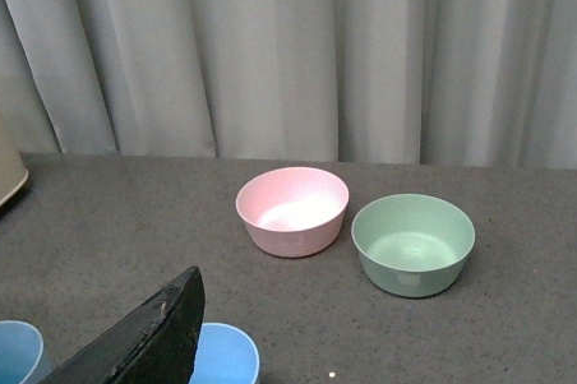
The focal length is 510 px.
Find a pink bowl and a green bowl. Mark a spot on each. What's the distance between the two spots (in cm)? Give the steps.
Pink bowl: pixel (290, 208), depth ≈ 59.9 cm
Green bowl: pixel (412, 237), depth ≈ 54.5 cm
Offset in the image plane ≈ 14.1 cm
Depth offset = 59.9 - 54.5 = 5.4 cm
Distance = sqrt(offset in the image plane^2 + depth offset^2) = sqrt(14.1^2 + 5.4^2) = 15.1 cm
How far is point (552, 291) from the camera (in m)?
0.486
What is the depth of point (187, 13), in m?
0.627
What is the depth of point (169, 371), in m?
0.084
